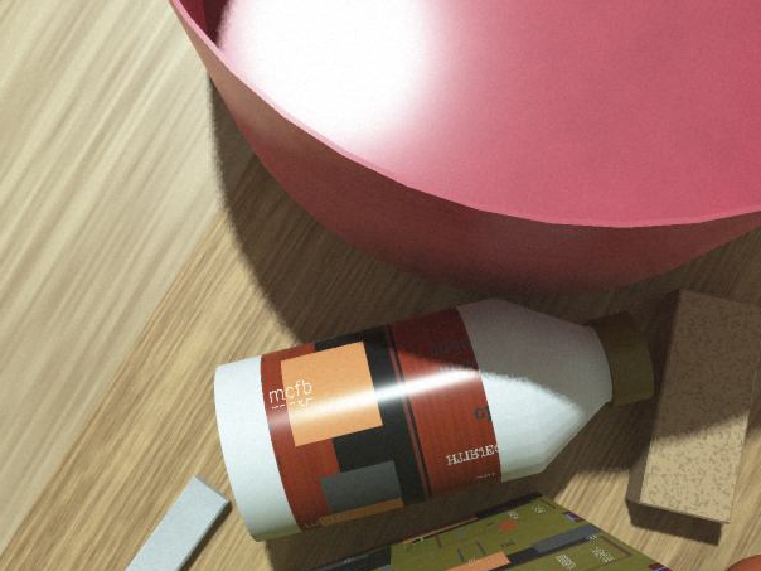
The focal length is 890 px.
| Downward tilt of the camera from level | 82 deg |
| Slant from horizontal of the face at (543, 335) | 44 deg |
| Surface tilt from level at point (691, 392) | 0 deg |
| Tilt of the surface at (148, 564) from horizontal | 0 deg |
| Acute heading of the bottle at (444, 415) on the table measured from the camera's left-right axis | 14 deg |
